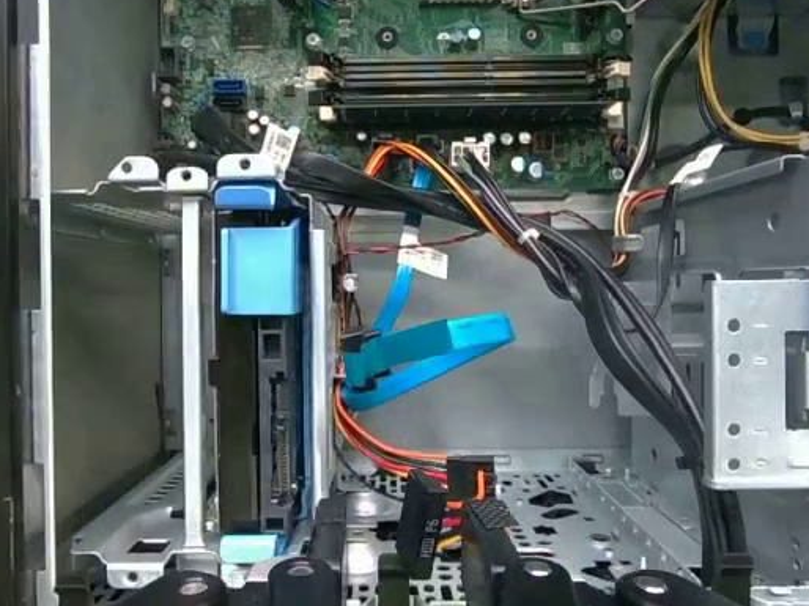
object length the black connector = 2.8 cm
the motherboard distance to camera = 32.4 cm
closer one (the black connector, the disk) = the black connector
